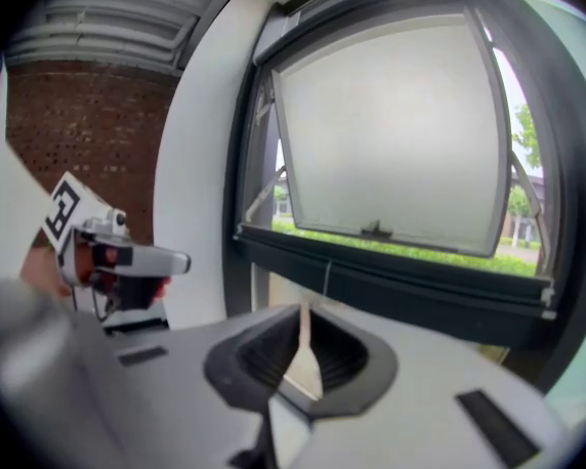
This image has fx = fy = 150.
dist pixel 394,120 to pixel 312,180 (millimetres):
399
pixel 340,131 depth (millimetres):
488
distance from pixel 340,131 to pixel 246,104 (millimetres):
400
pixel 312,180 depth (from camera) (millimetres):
662
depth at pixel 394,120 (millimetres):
353
